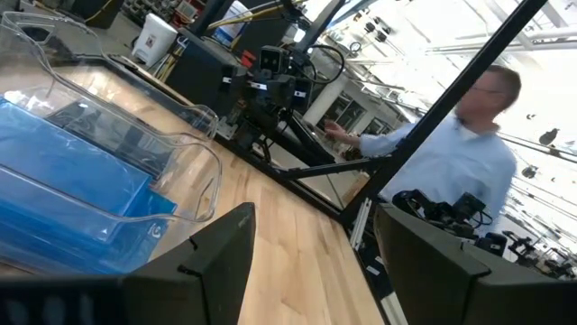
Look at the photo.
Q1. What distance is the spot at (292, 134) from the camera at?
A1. 79.8 cm

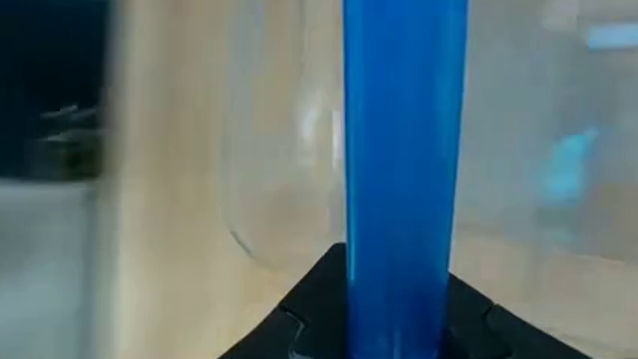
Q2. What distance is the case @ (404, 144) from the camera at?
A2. 5.9 cm

